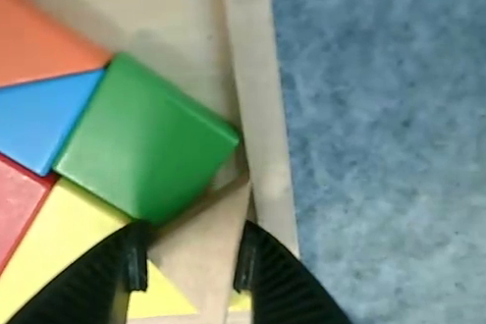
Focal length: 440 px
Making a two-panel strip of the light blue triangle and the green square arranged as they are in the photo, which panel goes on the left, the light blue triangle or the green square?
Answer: The light blue triangle.
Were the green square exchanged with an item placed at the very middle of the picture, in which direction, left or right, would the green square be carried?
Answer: Right.
